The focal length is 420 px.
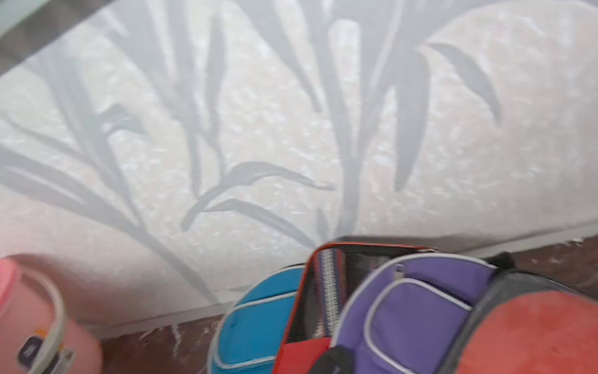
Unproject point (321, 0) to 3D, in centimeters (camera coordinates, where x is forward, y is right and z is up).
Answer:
(34.4, 2.0, 12.9)

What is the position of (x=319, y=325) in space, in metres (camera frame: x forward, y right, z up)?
(0.409, 0.022, -0.132)

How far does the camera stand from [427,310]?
0.359 m

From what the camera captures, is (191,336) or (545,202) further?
(191,336)

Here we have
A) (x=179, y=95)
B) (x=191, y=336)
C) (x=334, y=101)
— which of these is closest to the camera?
(x=334, y=101)

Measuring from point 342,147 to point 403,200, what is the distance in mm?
88

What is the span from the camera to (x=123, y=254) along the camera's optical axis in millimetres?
613

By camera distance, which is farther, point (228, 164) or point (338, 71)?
point (228, 164)

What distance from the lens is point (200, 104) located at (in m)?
0.429

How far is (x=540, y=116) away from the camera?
0.357 m

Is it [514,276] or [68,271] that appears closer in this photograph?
[514,276]

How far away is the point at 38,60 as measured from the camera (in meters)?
0.435

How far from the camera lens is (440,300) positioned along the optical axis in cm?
36.0

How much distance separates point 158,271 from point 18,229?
0.189m

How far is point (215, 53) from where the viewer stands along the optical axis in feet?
1.285

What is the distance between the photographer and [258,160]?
0.457m

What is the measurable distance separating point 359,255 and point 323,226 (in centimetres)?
6.8

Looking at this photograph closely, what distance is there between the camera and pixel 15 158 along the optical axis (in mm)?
528

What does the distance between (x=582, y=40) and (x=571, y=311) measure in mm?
194

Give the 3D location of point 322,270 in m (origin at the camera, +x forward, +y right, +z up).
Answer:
(0.445, 0.027, -0.085)

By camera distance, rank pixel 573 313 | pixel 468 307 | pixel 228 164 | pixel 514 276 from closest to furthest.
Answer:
pixel 573 313 < pixel 514 276 < pixel 468 307 < pixel 228 164

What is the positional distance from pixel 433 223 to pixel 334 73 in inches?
7.57
